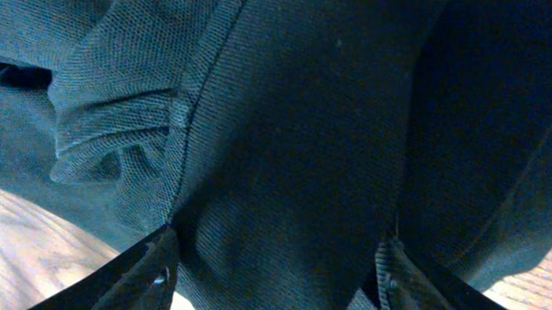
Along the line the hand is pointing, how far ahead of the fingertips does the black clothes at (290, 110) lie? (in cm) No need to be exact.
Approximately 1 cm.
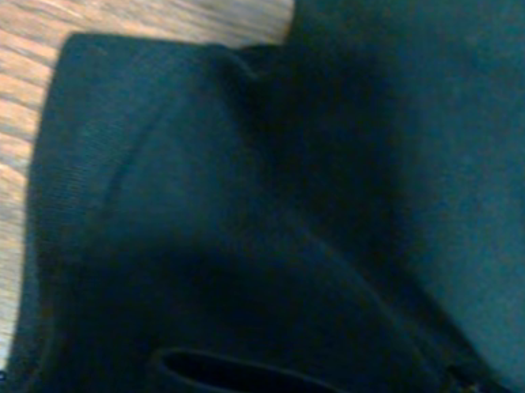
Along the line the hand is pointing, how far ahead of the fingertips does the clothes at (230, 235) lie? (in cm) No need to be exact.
Approximately 8 cm.
